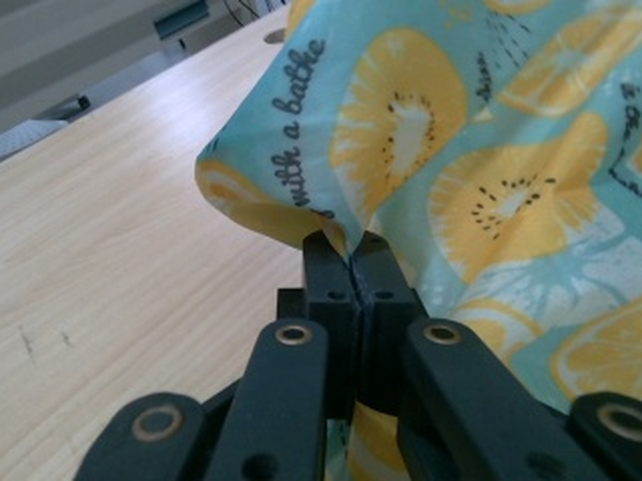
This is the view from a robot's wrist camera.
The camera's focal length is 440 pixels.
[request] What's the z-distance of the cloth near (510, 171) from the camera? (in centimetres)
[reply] around 12.6 centimetres
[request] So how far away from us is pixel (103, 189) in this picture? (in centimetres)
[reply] around 36.1 centimetres
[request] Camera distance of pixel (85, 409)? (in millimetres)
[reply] around 217 millimetres
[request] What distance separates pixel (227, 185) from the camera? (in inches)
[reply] around 3.8 inches
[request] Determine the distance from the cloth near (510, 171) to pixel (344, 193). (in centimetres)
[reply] around 5.8 centimetres
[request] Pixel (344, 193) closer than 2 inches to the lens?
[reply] no
